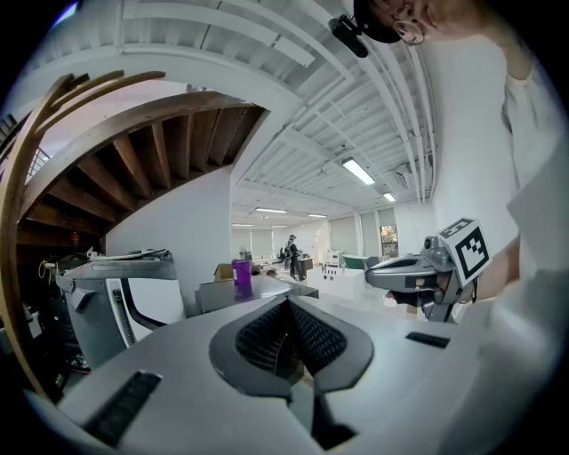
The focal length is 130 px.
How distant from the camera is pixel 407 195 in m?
3.683

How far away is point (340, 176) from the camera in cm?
284.1

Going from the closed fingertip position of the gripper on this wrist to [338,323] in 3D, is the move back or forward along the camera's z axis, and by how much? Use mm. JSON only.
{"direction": "back", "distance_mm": 51}

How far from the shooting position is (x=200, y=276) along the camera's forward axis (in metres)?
1.695

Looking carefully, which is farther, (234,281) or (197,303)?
(197,303)

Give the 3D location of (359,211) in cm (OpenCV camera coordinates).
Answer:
(313.5, -69.5, 510.9)

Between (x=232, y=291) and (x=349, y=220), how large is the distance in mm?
5631

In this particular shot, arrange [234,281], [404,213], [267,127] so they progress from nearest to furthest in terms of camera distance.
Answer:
[234,281], [267,127], [404,213]

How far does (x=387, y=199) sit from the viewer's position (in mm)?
4039

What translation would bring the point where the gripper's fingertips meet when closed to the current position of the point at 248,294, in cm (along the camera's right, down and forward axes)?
(-22.0, 34.8, 63.0)

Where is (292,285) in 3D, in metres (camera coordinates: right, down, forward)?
(0.055, 0.400, 0.878)

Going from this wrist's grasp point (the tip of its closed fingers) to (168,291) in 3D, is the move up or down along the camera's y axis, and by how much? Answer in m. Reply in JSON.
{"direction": "down", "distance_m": 0.294}

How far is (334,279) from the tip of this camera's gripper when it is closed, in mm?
3447

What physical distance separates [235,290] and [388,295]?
0.871 metres

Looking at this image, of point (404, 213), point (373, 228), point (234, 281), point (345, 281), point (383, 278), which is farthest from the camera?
point (373, 228)

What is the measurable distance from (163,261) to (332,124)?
1.925 m

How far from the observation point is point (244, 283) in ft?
3.267

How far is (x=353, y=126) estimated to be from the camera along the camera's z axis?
4.653 ft

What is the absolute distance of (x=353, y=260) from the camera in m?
4.607

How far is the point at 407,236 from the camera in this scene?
3.950 m

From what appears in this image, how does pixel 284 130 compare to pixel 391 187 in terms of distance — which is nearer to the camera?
pixel 284 130

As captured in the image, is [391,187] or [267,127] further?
[391,187]

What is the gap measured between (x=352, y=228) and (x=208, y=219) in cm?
529.9

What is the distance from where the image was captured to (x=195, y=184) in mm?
1720

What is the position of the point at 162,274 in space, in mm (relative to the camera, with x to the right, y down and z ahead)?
(-644, 246, 543)

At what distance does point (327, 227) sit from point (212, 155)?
510.6 centimetres

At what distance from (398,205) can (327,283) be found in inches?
160.83
